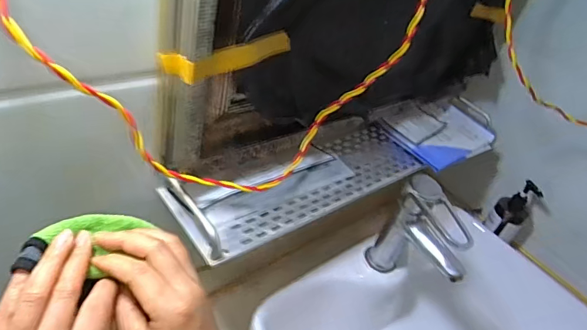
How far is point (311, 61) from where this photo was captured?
479mm

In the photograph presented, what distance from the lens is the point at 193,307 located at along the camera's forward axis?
29.7 centimetres

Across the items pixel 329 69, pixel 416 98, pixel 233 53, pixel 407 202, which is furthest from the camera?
pixel 416 98

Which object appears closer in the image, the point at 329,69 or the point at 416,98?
the point at 329,69

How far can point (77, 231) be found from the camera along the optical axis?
1.040ft

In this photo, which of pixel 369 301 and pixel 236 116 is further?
pixel 369 301

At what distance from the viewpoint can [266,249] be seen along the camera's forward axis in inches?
28.14

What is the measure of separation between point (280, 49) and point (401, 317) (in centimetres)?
48.2

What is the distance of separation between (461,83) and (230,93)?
499 mm

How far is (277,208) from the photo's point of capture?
1.662 ft

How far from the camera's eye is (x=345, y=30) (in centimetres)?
47.7

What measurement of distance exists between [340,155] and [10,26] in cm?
43.4

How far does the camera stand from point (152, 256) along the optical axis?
0.309 m

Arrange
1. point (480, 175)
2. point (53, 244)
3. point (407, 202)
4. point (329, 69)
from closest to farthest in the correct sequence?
point (53, 244)
point (329, 69)
point (407, 202)
point (480, 175)

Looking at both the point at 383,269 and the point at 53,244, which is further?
the point at 383,269

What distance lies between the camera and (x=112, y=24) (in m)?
0.349

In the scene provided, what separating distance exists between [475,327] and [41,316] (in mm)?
702

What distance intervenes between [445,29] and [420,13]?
216mm

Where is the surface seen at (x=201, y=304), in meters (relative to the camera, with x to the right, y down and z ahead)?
(-0.066, 0.099, 0.304)

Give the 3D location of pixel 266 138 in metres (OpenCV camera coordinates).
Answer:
(-0.031, -0.030, 0.488)

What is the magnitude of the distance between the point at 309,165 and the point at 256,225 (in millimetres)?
116

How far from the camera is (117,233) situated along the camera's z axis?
0.314 meters

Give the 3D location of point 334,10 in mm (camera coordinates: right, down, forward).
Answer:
(44, -165, 455)
